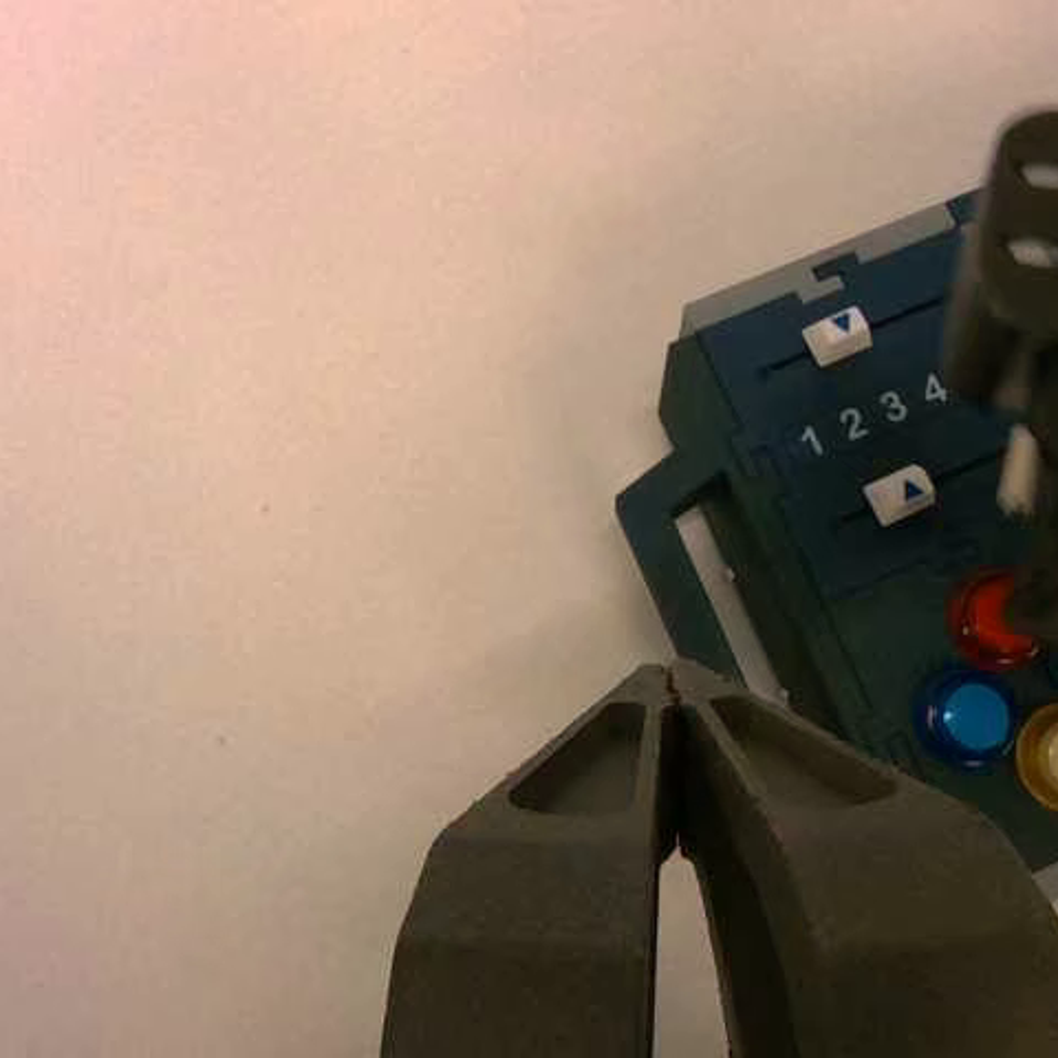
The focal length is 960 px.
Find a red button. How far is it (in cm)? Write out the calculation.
Location: (990, 622)
Opposite edges: (972, 580), (1005, 668)
Apparent span = sqrt((1005 - 972)^2 + (668 - 580)^2) = 94 px
Real span ≈ 3.0 cm
Depth = focal length * real span / apparent span = 960 * 3.0 / 94 = 30.6 cm
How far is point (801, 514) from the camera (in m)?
0.308
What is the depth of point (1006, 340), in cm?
15.4
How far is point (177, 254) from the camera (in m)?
0.417
